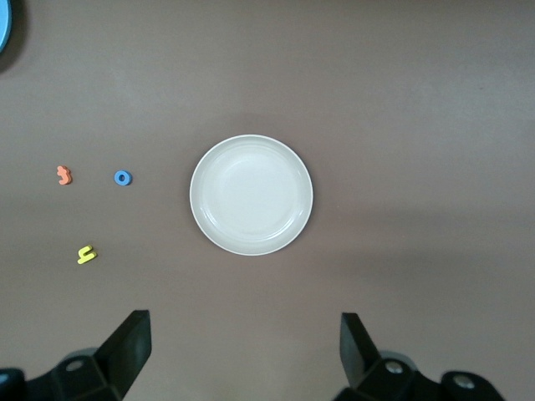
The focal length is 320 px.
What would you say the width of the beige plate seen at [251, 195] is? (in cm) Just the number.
20.0

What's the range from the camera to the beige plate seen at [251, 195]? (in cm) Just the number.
54.2

